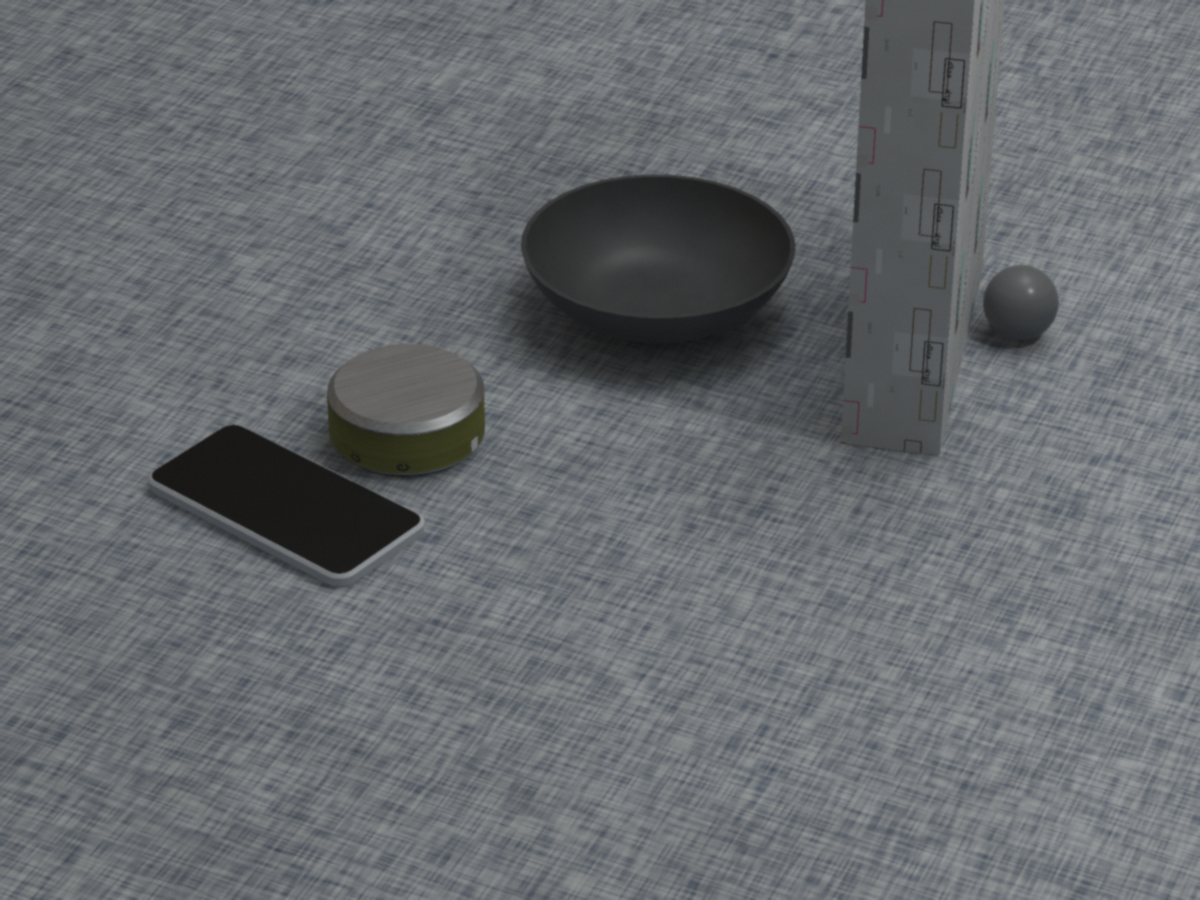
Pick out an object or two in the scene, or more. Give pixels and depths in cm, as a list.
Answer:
- bowl (658, 256): 194.4 cm
- can (406, 410): 176.0 cm

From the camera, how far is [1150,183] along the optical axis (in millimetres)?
2027

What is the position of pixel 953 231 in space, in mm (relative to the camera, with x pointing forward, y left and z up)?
(1706, -183, 113)

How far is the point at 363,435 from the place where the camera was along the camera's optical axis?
5.762 ft

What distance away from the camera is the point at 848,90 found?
6.963ft

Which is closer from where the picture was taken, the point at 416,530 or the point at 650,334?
the point at 416,530

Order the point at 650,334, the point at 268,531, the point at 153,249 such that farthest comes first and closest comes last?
the point at 153,249
the point at 650,334
the point at 268,531

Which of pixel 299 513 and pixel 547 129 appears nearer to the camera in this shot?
pixel 299 513

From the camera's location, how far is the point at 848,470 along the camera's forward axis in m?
1.777

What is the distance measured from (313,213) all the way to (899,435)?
1.370ft

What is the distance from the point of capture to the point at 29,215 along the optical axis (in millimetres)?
1991

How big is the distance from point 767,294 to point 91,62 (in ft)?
1.791

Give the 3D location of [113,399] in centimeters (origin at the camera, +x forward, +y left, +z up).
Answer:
(183.0, 27.0, 2.8)

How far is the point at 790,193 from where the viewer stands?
201.6cm

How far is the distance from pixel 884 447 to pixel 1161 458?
0.491 ft

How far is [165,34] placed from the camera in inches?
85.88

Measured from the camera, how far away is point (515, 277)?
6.350 feet

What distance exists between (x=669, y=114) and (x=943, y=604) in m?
0.524
